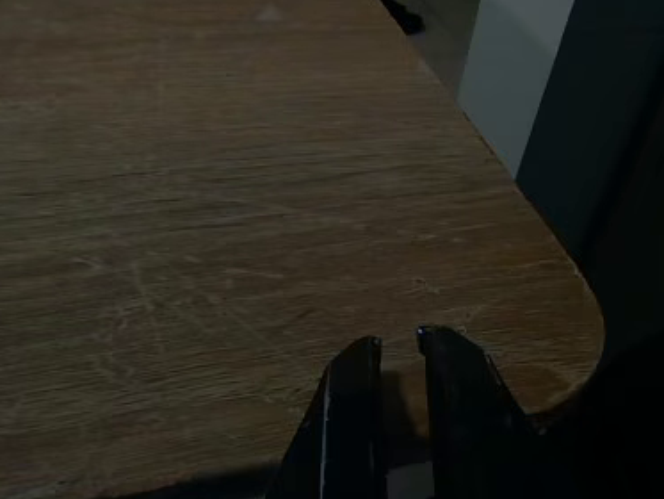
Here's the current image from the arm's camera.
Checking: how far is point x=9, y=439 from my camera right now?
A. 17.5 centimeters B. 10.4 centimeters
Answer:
B
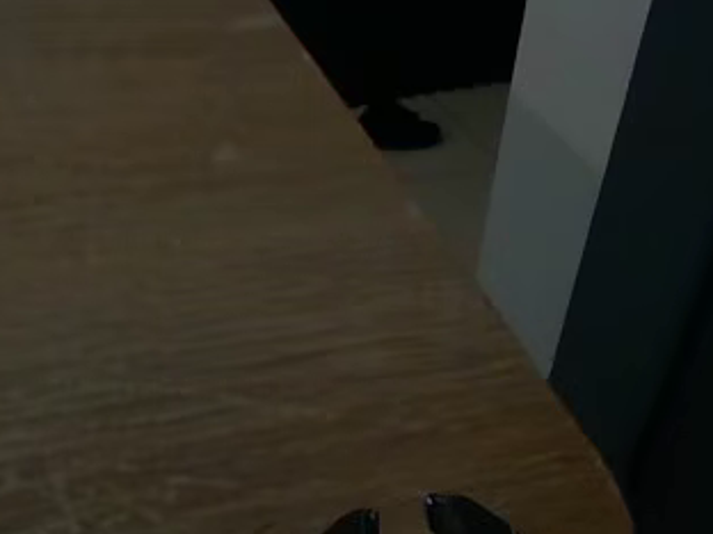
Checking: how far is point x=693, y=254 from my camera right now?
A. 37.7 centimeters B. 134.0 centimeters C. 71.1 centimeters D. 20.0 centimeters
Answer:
C
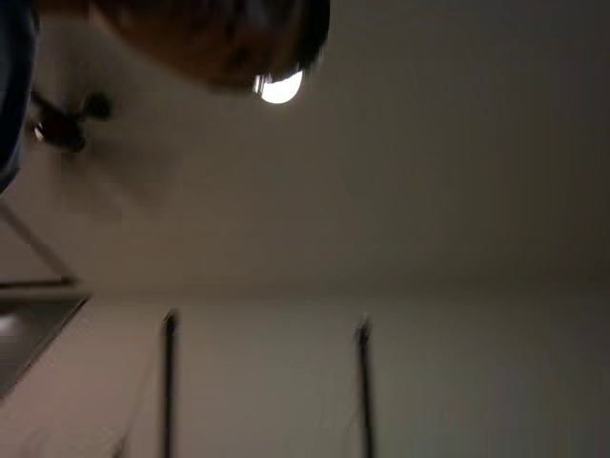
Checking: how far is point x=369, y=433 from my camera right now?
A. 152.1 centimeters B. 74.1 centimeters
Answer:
B
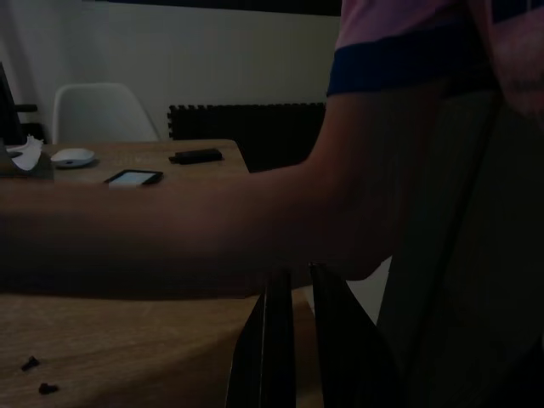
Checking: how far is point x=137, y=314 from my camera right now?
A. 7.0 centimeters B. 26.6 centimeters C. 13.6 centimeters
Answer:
B
